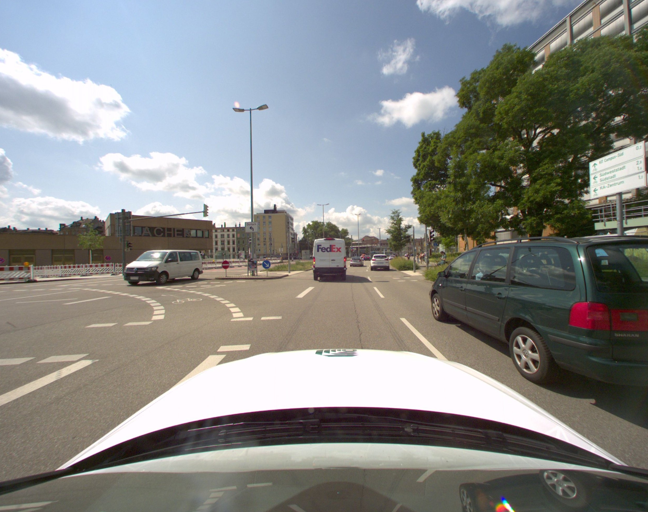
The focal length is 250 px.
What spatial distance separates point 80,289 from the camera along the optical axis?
1283 centimetres

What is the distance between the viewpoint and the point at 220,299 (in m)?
9.00

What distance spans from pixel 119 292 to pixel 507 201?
26.3 meters

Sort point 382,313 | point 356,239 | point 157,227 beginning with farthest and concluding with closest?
point 356,239, point 157,227, point 382,313

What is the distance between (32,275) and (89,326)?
1997 cm

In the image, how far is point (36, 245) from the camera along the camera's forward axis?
29658mm

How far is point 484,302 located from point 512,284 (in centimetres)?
60

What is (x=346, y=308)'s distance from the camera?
714cm

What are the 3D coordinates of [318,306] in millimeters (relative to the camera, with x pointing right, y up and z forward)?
(-143, -1495, 7669)

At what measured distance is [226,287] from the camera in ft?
41.5

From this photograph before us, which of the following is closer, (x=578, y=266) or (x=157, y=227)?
(x=578, y=266)

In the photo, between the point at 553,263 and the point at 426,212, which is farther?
the point at 426,212

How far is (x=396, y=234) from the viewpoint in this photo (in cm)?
2902

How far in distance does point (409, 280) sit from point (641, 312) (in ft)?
42.2

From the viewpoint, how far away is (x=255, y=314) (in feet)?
22.0

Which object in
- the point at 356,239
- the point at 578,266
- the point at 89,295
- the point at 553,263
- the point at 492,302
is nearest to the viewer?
the point at 553,263

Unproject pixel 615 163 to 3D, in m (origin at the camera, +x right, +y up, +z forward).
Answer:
(5.41, 1.70, 4.48)

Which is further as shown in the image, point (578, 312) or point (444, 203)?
point (444, 203)

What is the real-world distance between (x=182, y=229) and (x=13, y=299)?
32.2m

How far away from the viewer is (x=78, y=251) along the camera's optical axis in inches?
1256

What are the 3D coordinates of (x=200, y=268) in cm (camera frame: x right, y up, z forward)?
(-845, -86, 1766)

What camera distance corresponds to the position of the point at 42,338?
498cm

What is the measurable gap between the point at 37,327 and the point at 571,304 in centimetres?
942
